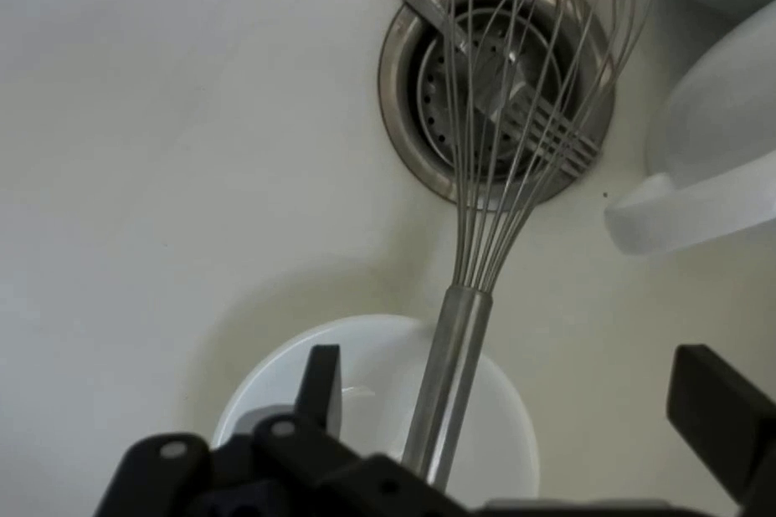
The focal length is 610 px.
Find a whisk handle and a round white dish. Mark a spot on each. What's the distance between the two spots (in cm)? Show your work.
Whisk handle: at (468, 304), depth ≈ 22.8 cm
Round white dish: at (382, 340), depth ≈ 24.8 cm
Offset across the image ≈ 3.5 cm
Depth offset = 24.8 - 22.8 = 2.0 cm
Straight-line distance = sqrt(offset across the image^2 + depth offset^2) = sqrt(3.5^2 + 2.0^2) = 4.0 cm
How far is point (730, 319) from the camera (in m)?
0.29
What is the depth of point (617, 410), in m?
0.29
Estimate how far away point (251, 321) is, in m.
0.27
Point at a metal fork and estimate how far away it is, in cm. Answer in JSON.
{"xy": [509, 112], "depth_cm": 27.6}
